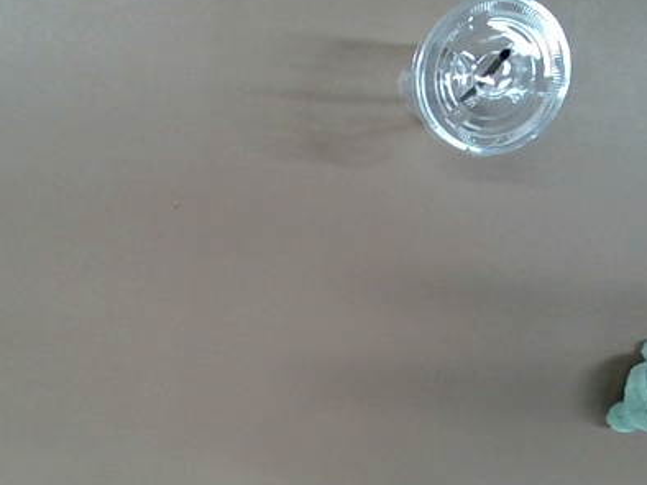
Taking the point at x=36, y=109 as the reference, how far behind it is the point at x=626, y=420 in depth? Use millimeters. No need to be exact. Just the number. 93
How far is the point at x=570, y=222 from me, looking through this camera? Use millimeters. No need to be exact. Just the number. 598
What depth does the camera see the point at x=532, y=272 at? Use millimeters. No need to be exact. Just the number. 604
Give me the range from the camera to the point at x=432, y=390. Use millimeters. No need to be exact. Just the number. 619
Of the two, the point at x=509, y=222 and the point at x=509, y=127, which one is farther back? point at x=509, y=222
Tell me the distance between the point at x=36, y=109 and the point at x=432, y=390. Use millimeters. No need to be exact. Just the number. 442
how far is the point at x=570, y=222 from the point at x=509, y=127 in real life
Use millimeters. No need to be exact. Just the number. 206
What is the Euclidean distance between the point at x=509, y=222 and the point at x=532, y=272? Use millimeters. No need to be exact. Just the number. 53
